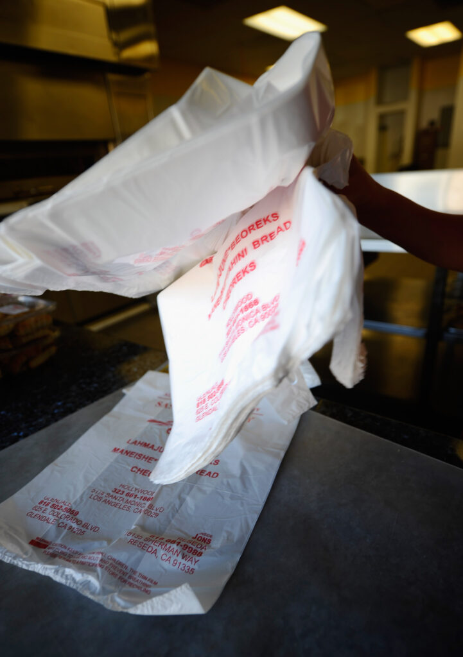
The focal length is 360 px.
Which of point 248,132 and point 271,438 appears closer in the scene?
point 248,132

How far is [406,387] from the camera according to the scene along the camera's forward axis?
6.70 ft

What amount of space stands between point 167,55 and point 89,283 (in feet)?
19.2

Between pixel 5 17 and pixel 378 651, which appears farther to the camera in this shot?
pixel 5 17

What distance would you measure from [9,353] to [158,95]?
5442 mm

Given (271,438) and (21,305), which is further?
(21,305)

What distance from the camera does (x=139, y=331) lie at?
3.18m

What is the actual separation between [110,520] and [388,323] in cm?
172

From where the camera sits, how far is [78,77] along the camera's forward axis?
238 cm

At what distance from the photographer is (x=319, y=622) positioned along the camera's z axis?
349 millimetres

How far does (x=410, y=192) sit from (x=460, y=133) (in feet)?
14.1

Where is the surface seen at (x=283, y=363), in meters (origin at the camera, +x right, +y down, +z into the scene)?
(0.04, 0.03, 0.26)

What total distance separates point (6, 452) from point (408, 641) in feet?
2.01

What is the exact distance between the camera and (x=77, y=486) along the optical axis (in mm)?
514

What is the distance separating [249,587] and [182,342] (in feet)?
0.94

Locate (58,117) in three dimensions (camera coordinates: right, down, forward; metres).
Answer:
(-1.12, -1.37, 2.31)

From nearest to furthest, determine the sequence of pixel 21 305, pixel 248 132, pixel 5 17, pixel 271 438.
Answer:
pixel 248 132 → pixel 271 438 → pixel 21 305 → pixel 5 17

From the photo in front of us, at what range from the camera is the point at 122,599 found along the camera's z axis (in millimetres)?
356

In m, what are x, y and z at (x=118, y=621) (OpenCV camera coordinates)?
(-0.11, 0.30, 0.36)

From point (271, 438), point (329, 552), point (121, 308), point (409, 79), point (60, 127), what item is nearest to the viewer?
point (329, 552)

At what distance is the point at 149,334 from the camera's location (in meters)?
3.10

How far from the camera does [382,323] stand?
1.85 meters

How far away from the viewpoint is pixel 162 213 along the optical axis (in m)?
0.29
